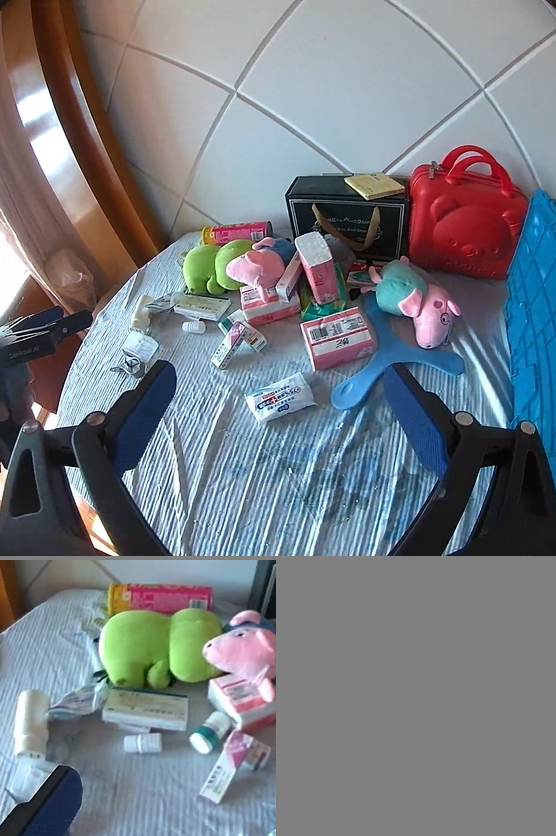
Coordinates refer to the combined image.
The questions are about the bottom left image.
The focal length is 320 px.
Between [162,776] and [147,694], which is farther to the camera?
[147,694]

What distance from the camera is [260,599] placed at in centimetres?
54.2

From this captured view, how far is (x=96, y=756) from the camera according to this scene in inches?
18.15

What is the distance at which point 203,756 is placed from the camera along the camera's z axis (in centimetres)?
45.1

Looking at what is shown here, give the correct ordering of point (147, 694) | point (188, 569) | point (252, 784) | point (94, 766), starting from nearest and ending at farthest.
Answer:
point (252, 784) → point (94, 766) → point (147, 694) → point (188, 569)

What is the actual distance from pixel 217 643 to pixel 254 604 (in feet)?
0.717

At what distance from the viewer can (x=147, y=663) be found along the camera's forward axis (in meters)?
0.494

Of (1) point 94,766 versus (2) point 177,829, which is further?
(1) point 94,766

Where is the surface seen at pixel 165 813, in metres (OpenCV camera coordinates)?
(0.030, 0.152, 0.402)

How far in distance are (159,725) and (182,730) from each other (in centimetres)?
3.3

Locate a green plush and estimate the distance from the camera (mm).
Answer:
(157, 644), 482 mm

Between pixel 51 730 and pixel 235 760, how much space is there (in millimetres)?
278

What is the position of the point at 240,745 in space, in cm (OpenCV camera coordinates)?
(13.3, 6.5, 40.4)

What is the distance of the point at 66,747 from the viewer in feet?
1.545

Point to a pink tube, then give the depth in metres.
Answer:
[163, 595], 0.603 metres

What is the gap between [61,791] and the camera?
0.349 ft

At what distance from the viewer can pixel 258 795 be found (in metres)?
0.405

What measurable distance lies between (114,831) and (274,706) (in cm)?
28.8

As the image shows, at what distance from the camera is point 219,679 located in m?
0.477
